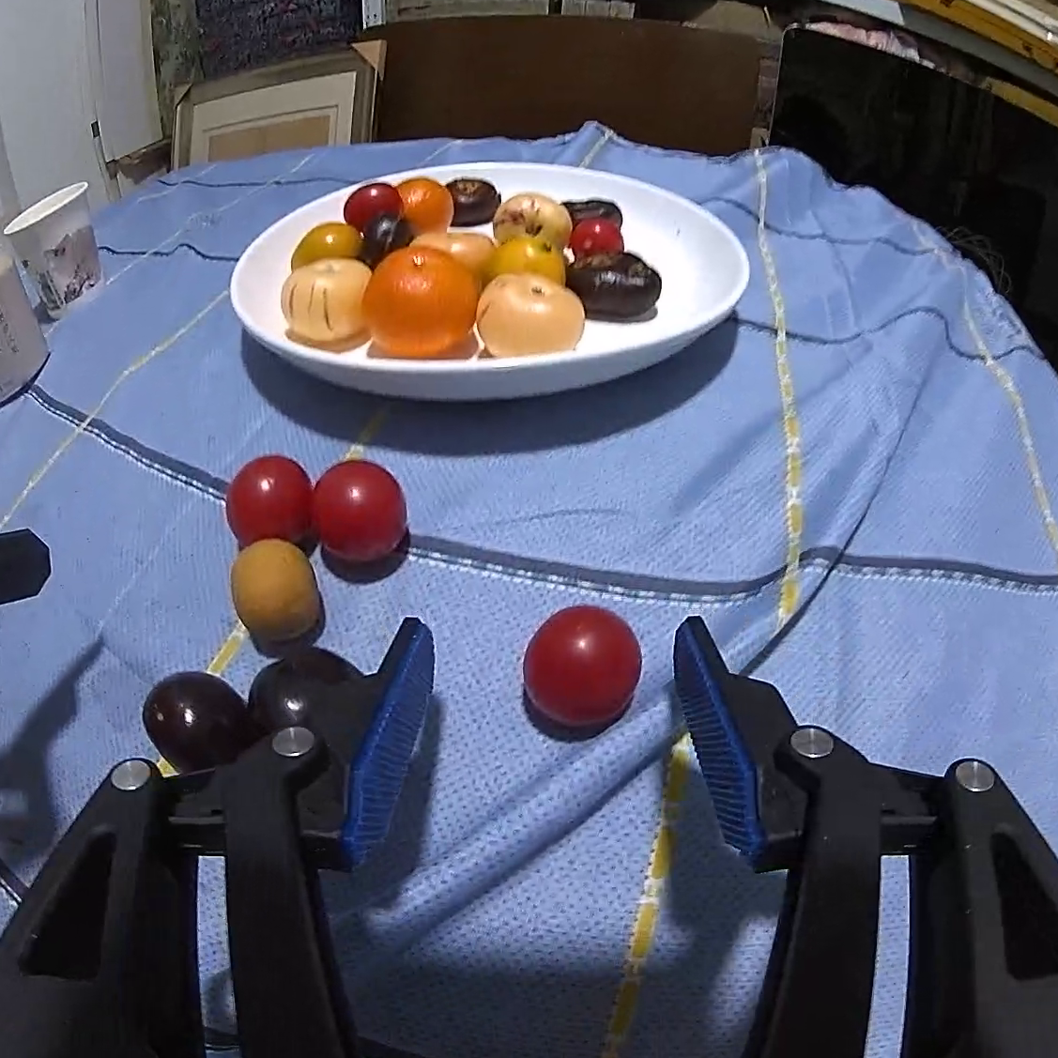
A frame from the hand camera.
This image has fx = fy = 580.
[request] If this photo were printed mirror-reversed across a two-page spread, which page would the white plate seen at (700,262) be on, right or left?
[reply] left
[request] Would taping a card over the left half of the image leave the white plate seen at (700,262) mostly uncovered?
[reply] yes
